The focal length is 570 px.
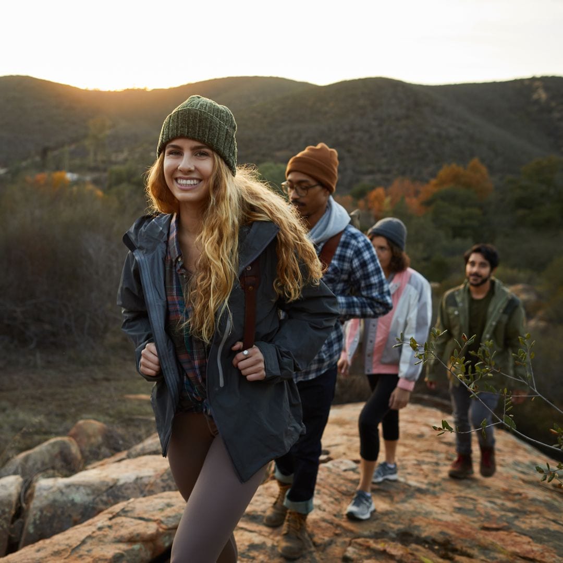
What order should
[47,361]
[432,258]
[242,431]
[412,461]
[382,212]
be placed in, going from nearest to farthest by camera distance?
[242,431]
[412,461]
[47,361]
[432,258]
[382,212]

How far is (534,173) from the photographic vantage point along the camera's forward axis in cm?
3338

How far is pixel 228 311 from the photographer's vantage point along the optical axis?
1960 mm

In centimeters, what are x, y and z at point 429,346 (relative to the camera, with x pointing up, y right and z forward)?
(-23, 53, 205)

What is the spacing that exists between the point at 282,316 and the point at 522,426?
27.9 feet

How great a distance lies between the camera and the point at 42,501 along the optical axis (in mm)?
4027

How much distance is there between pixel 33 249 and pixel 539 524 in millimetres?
10515

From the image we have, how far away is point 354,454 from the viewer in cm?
514

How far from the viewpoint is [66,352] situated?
11055 millimetres

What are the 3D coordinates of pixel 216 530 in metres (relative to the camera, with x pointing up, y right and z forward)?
(-0.78, -0.20, 1.81)

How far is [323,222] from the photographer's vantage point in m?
3.14

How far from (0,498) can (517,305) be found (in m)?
4.13

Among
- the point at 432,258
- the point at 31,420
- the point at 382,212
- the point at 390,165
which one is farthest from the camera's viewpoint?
the point at 390,165

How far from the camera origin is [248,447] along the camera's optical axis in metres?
1.91

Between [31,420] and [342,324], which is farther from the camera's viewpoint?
[31,420]

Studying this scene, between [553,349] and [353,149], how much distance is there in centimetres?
3065

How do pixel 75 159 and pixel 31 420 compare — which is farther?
pixel 75 159

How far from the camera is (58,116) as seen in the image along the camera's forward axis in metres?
32.3

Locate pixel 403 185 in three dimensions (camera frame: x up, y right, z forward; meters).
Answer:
(5.60, 7.13, 33.66)

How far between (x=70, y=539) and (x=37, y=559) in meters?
0.21

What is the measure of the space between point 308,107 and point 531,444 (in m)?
36.8

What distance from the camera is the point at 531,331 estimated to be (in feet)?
41.2

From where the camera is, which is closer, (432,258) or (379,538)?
(379,538)
